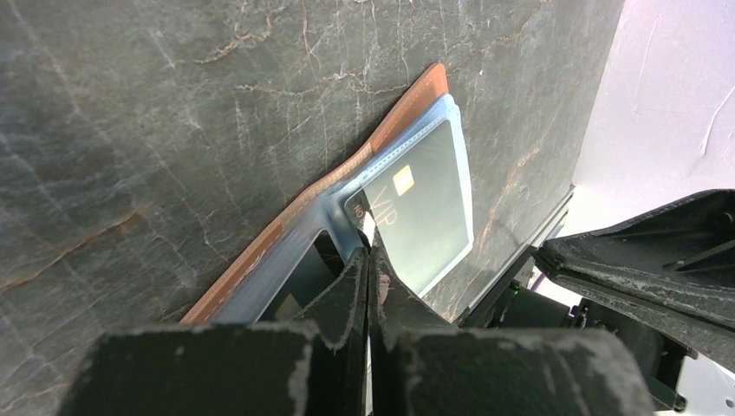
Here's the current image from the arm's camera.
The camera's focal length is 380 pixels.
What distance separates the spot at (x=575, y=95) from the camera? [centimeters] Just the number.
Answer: 39.7
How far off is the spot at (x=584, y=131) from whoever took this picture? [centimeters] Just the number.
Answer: 51.3
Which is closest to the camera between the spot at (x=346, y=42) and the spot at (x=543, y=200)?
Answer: spot at (x=346, y=42)
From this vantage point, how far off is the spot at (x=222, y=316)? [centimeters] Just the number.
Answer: 10.8
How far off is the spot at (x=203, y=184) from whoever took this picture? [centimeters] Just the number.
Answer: 9.5
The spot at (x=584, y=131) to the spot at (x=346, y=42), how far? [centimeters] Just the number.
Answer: 49.9
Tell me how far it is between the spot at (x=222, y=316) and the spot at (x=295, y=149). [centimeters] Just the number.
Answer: 5.4
